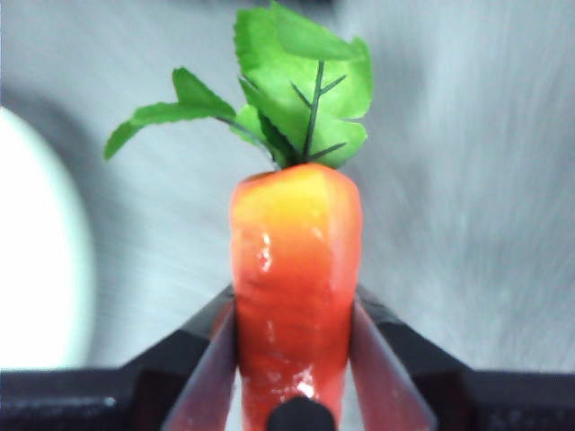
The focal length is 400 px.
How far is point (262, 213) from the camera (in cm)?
10.5
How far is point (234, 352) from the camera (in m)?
0.117
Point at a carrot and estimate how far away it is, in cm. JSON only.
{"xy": [294, 215], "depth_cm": 10.2}
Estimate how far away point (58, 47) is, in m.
0.223
